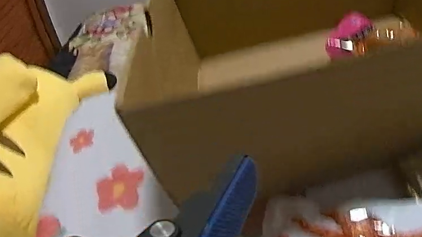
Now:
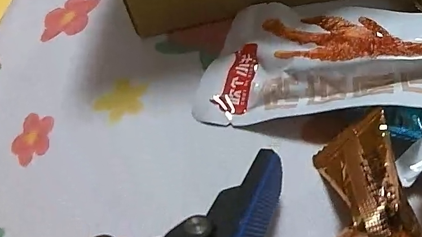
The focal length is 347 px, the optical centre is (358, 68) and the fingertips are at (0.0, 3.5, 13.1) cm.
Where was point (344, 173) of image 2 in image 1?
out of view
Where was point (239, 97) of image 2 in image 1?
out of view
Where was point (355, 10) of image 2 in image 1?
[360, 202]
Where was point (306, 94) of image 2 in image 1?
out of view
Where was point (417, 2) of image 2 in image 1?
[408, 183]
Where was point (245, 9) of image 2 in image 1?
[273, 199]
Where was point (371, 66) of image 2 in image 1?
out of view
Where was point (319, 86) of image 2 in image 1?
out of view
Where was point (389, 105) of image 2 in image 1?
out of view
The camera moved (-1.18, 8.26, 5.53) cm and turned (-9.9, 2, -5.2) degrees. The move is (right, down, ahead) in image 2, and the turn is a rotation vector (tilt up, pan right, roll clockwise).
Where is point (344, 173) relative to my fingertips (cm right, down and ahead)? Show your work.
In image 1: out of view, so can't triangulate
Estimated depth ~ 12.4 cm
Right of the camera = (x - centre x) * depth / focal length = (344 - 358) * 12.4 / 347 = -0.5 cm
Down from the camera = (y - centre y) * depth / focal length = (173 - 68) * 12.4 / 347 = 3.8 cm
From the fingertips = (right, down, depth) - fingertips = (-0.5, 3.8, 12.4) - (0.0, 3.5, 13.1) = (-0.5, 0.3, -0.7) cm
If I closed now, would that point be between the fingertips? yes
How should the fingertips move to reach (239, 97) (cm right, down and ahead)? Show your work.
In image 1: out of view, so can't triangulate
Estimated depth ~ 15.5 cm
Right of the camera ~ -5.6 cm
Down from the camera ~ 1.4 cm
From the fingertips = (right, down, depth) - fingertips = (-5.6, 1.4, 15.5) - (0.0, 3.5, 13.1) = (-5.6, -2.1, 2.4) cm
If I closed now, would that point be between the fingertips? no
